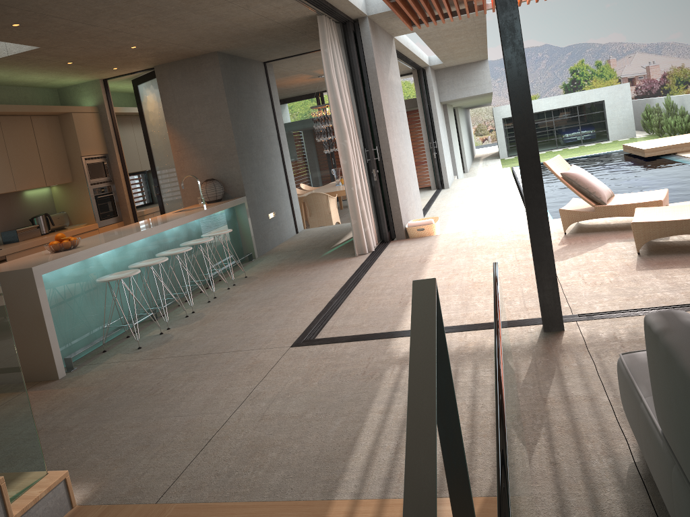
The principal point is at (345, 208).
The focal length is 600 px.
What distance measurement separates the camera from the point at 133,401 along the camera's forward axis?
3.88m

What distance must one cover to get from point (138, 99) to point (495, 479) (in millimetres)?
8370

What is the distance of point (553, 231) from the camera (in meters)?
6.80

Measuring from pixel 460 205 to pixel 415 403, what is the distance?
11175 millimetres

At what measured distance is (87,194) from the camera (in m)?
8.39

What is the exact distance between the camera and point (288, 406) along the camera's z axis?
337 cm

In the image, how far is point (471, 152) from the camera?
33.7 metres

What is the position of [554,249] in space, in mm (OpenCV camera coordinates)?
(2106, 410, 5974)

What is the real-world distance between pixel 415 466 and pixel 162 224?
5454 mm

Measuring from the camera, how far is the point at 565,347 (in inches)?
138

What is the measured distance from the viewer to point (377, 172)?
7.90 meters

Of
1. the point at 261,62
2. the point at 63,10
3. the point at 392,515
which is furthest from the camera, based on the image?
the point at 261,62

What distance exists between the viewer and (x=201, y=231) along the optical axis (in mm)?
7442

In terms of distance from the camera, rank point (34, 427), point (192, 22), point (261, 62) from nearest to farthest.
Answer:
point (34, 427)
point (192, 22)
point (261, 62)

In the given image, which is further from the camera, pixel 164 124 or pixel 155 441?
pixel 164 124

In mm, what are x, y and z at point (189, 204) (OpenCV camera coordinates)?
(-2281, -53, 8706)

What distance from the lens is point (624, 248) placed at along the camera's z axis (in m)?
5.54

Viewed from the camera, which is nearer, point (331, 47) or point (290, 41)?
point (331, 47)

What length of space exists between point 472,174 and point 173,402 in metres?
23.1

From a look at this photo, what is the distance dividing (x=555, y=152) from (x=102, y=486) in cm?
2966

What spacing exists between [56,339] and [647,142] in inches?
625

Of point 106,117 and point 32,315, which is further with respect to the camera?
point 106,117

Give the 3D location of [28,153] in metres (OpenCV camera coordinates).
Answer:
(-4.08, -0.72, 7.68)
